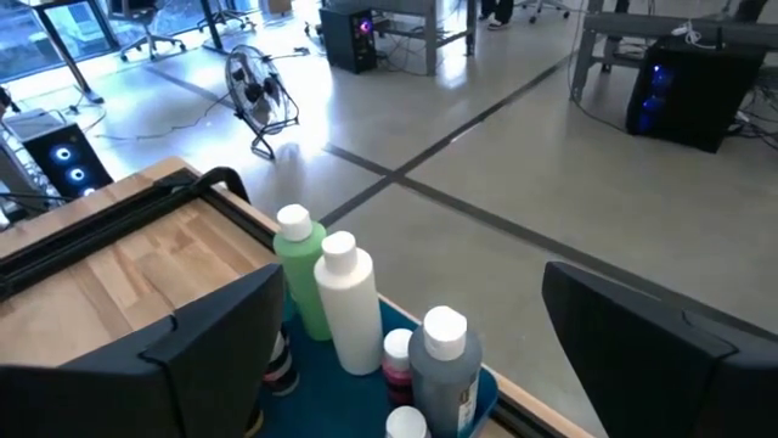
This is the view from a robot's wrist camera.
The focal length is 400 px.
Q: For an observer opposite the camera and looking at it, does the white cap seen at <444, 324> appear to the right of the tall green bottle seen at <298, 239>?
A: No
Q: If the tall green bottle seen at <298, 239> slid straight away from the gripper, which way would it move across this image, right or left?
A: Left
